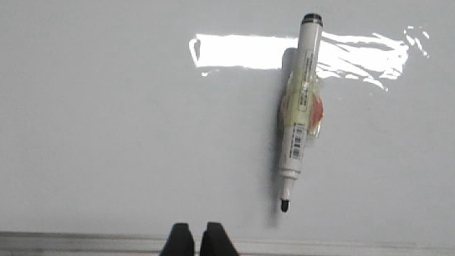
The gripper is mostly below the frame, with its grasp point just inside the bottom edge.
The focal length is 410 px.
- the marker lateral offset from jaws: right: 7.0 cm
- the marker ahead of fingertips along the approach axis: 17.3 cm
